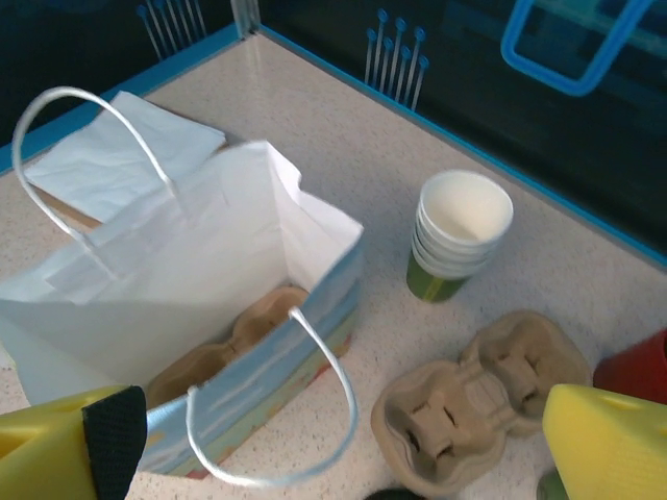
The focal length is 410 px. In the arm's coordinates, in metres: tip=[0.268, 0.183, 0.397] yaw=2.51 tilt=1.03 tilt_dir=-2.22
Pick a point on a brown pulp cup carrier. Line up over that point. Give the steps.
Brown pulp cup carrier: at (443, 419)
Going straight down, the gripper lands at: (329, 488)
Error right in the image ≈ 0.114 m
Error up in the image ≈ 0.058 m
Image right, in the arm's axes = (cos(yaw), sin(yaw)) = (cos(2.51), sin(2.51)) = (-0.807, 0.590)
Image up, in the arm's axes = (-sin(yaw), cos(yaw)) = (-0.590, -0.807)
Move = error right × image right + error up × image up = 0.114 × (-0.807, 0.590) + 0.058 × (-0.590, -0.807) = (-0.126, 0.020) m
New position = tip + move = (0.268, 0.183) + (-0.126, 0.020) = (0.142, 0.203) m
Length of the move = √((-0.126)² + 0.020²) = 0.128 m
Lined up before moving (within 0.02 m)? 0.128 ≥ 0.02, so no
